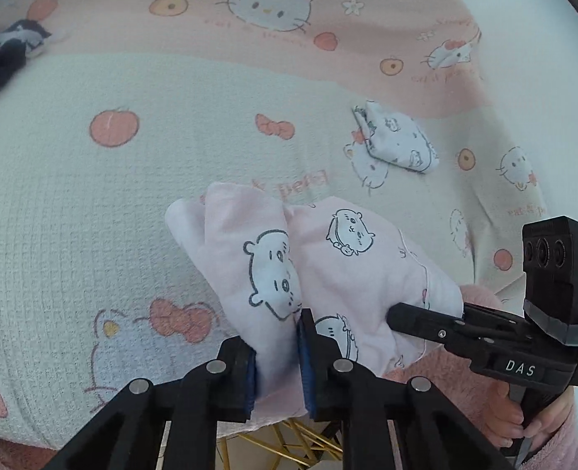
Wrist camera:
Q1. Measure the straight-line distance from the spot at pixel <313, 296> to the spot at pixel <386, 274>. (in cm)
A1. I get 6.2cm.

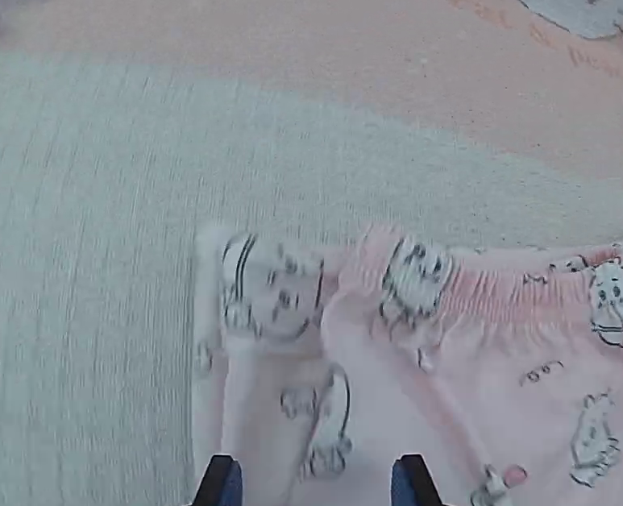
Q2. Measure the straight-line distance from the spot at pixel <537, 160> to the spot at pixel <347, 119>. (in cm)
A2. I get 12.6cm.

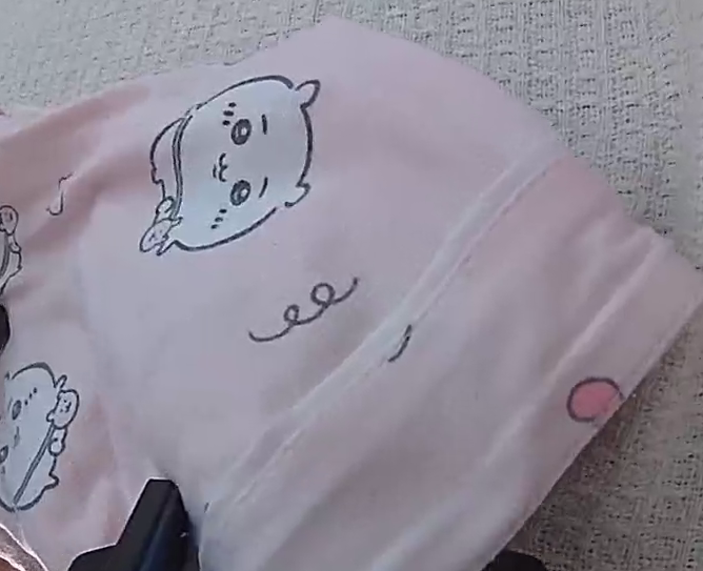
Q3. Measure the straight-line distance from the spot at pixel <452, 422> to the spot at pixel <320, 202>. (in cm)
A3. I get 5.2cm.

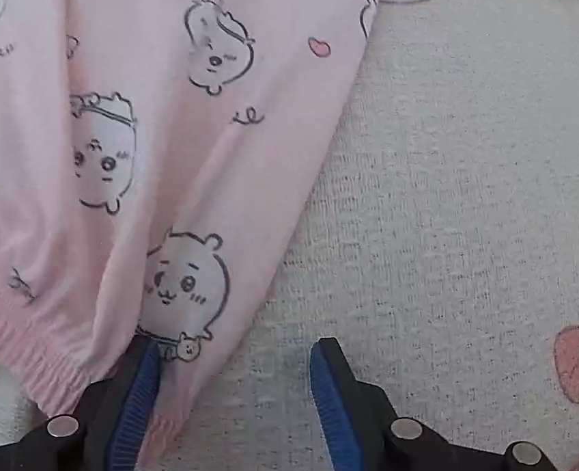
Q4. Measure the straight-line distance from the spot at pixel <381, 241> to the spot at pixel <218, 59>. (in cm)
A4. I get 8.5cm.

